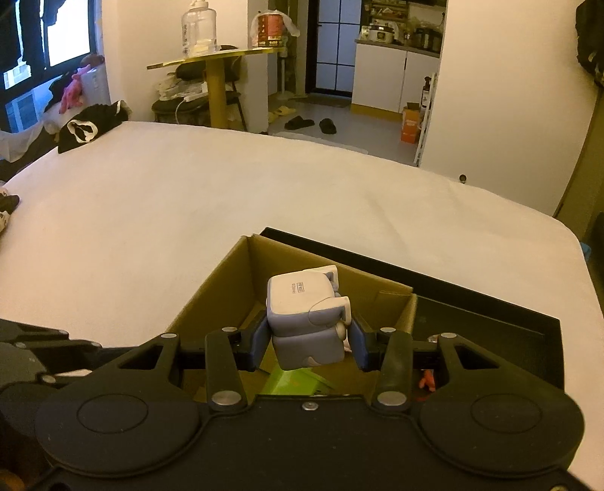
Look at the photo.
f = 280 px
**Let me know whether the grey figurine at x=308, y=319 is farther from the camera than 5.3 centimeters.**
Yes

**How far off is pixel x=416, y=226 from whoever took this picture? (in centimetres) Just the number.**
44.1

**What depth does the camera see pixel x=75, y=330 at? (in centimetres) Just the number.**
25.7

